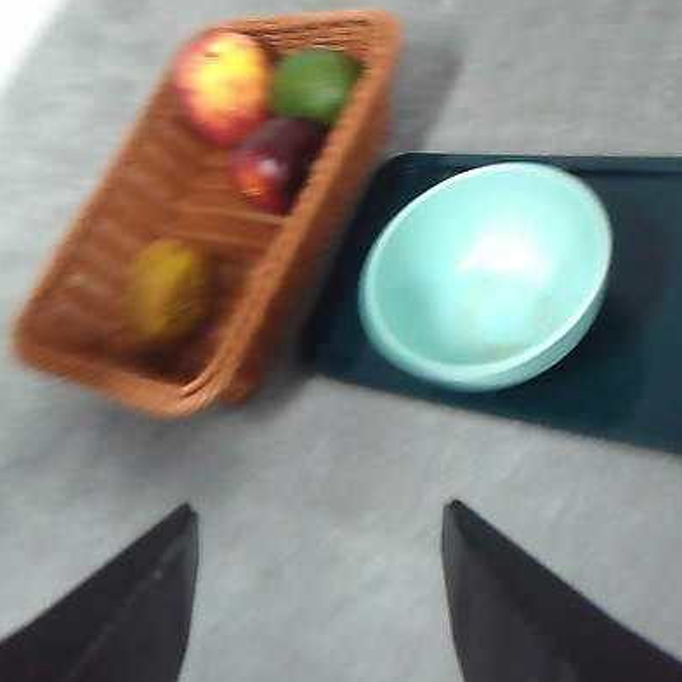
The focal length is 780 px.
Input: Tell me whether the jaws would still fall short of the golden fruit @ (169, 287) once pushed 80 cm along their axis. True or false?
Output: False
Input: Tell me whether the jaws would still fall short of the green fruit @ (311, 84) once pushed 28 cm along their axis. True or false?
Output: True
Input: In the wrist cam view, is the green fruit @ (311, 84) up or down from where the gripper points, and by how much?
Output: Up 4 cm
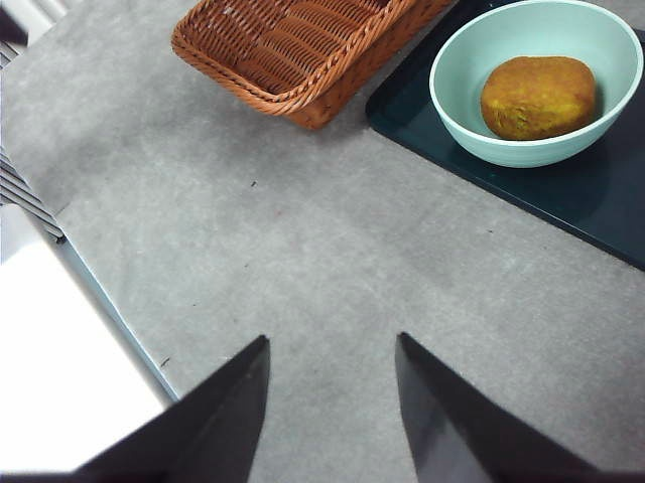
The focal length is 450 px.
Input: Tell me whether the jaws would still fall short of the bowl @ (474, 112) once pushed 14 cm along their axis. True or false?
Output: True
Input: In the wrist cam view, is the bowl @ (474, 112) up or down from where the gripper points, and by how much?
Output: Up 4 cm
